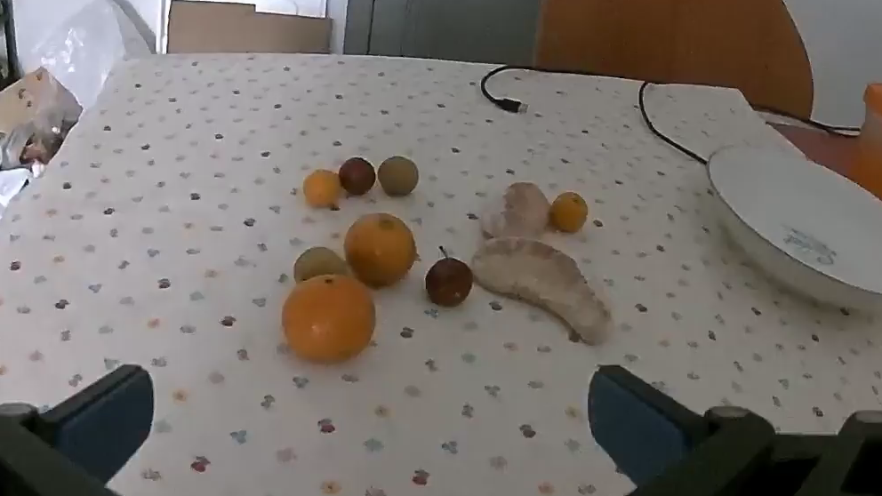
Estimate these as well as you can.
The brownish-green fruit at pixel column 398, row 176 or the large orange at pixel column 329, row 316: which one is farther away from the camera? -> The brownish-green fruit
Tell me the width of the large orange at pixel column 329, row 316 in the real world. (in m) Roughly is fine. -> 0.04 metres
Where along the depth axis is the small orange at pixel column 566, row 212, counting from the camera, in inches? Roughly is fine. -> 17 inches
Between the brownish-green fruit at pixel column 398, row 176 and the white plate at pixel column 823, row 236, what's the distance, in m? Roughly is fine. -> 0.36 metres
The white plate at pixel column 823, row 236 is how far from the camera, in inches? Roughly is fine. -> 18 inches
